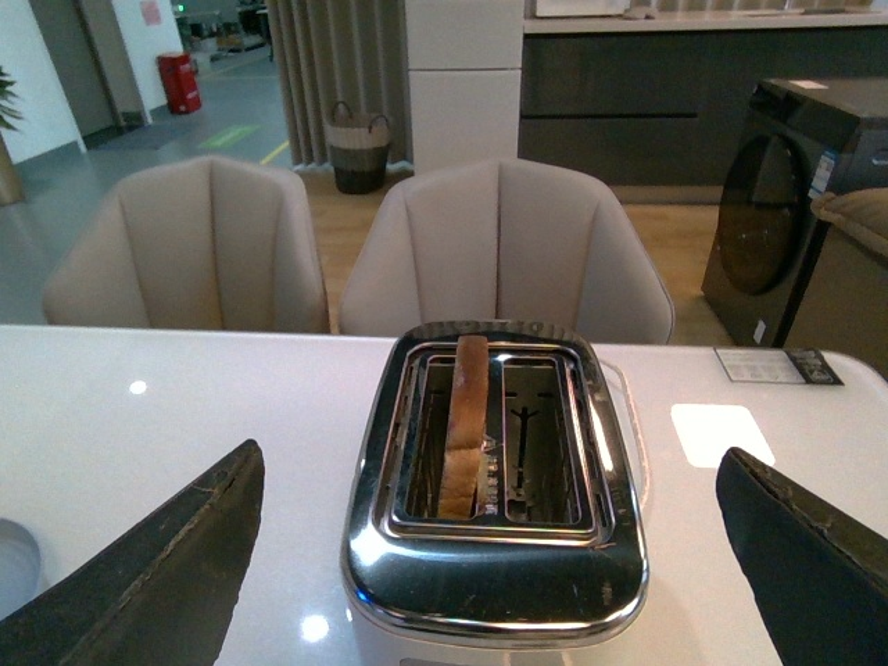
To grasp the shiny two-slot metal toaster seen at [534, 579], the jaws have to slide right.
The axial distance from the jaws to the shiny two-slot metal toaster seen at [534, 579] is 86 millimeters.
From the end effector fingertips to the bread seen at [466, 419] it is 188 millimeters.
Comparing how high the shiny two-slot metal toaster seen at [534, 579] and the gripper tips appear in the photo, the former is lower.
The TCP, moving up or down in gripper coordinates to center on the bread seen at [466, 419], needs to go 111 millimeters down.
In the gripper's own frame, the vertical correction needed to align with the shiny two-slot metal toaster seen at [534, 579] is 150 millimeters down.
